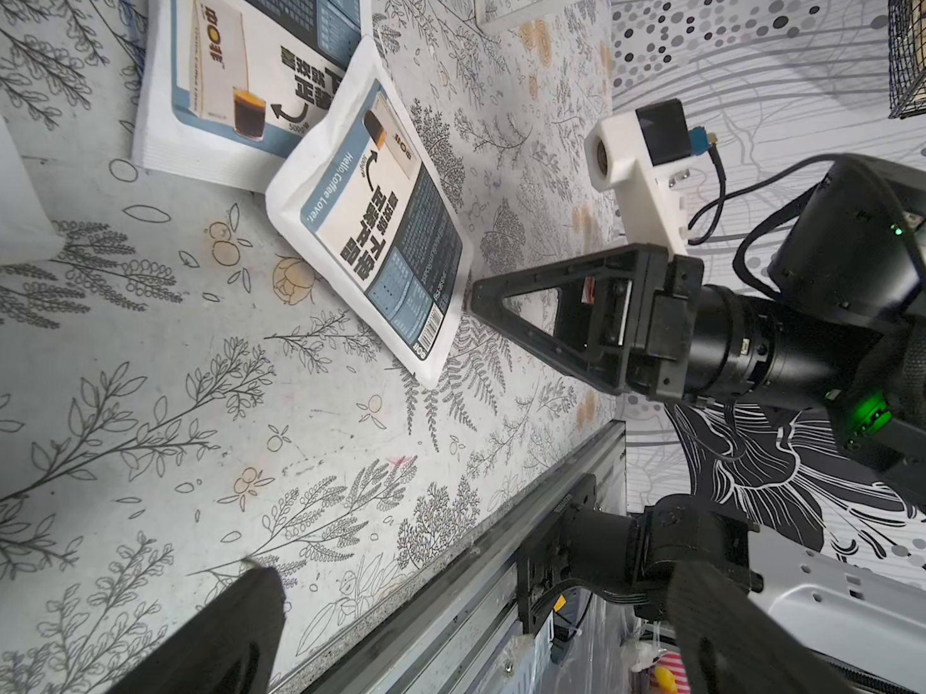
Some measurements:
- For the TCP to reach the flat pouch at (252, 61), what translation is needed in the TCP frame?
1: left by 0.07 m, down by 0.10 m, forward by 0.10 m
2: right by 0.07 m, up by 0.10 m, forward by 0.10 m
3: right by 0.07 m, down by 0.10 m, forward by 0.10 m
4: left by 0.07 m, up by 0.10 m, forward by 0.10 m
- 4
